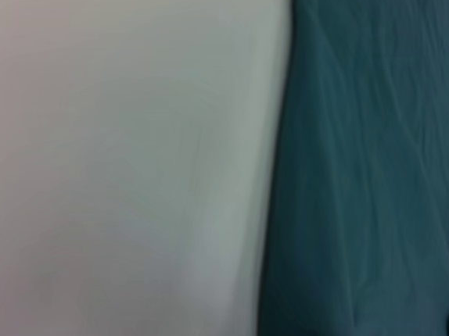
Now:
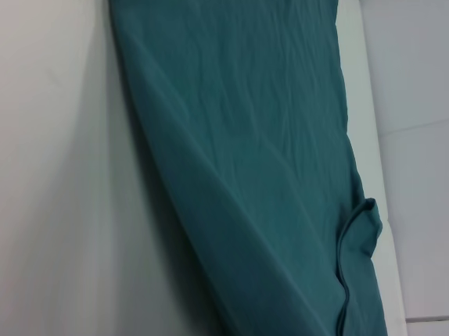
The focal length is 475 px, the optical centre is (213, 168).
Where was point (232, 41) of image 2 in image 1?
[381, 24]
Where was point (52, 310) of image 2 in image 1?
[246, 236]
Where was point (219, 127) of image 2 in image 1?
[367, 105]
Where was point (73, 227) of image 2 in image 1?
[261, 171]
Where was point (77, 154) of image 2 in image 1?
[266, 109]
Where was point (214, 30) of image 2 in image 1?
[367, 12]
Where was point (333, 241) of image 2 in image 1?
out of view
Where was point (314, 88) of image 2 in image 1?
[443, 81]
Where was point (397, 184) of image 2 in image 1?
out of view
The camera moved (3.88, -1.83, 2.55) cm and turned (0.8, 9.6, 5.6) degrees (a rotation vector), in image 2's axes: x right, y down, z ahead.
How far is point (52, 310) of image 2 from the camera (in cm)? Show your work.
Same point in image 1: (246, 236)
Lens distortion: small
Corrected for the turn = (246, 236) rotated by (-0.8, -9.6, -5.6) degrees = (173, 243)
Parallax in x = 173 - 52 = 121 px
Pixels from centre = 173 - 213 = -40 px
Depth = (focal length · move right - pixels from centre · move ahead) / parallax = (475 · 3.88 - (-40) · 2.55) / 121 = (1843 - (-102)) / 121 = 1945 / 121 = 16.1 cm
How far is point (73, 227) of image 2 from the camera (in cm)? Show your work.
Same point in image 1: (261, 171)
Lens distortion: small
Corrected for the turn = (261, 171) rotated by (-0.8, -9.6, -5.6) degrees = (182, 177)
Parallax in x = 182 - 73 = 109 px
Pixels from centre = 182 - 213 = -31 px
Depth = (focal length · move right - pixels from centre · move ahead) / parallax = (475 · 3.88 - (-31) · 2.55) / 109 = (1843 - (-79.05)) / 109 = 1922.05 / 109 = 17.6 cm
